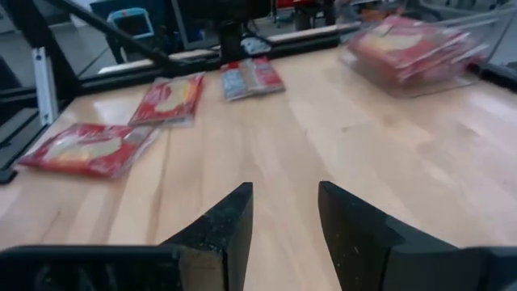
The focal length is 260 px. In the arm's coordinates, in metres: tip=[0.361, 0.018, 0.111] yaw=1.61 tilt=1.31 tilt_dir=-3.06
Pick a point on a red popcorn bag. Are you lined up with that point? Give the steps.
Red popcorn bag: pixel (94, 149)
Going straight down, the gripper lands: below the picture
Gap right in the picture ~ -0.251 m
Gap up in the picture ~ 0.203 m
Picture right, in the arm's axes = (cos(yaw), sin(yaw)) = (cos(1.61), sin(1.61)) = (-0.039, 0.999)
Picture up, in the arm's axes = (-sin(yaw), cos(yaw)) = (-0.999, -0.039)
Move = gap right * picture right + gap up * picture up = -0.251 * (-0.039, 0.999) + 0.203 * (-0.999, -0.039) = (-0.193, -0.259) m
Target = tip + move = (0.361, 0.018) + (-0.193, -0.259) = (0.168, -0.241) m
Length of the move = sqrt((-0.193)**2 + (-0.259)**2) = 0.323 m
Lined up (within 0.02 m)? 0.323 >= 0.02, so no
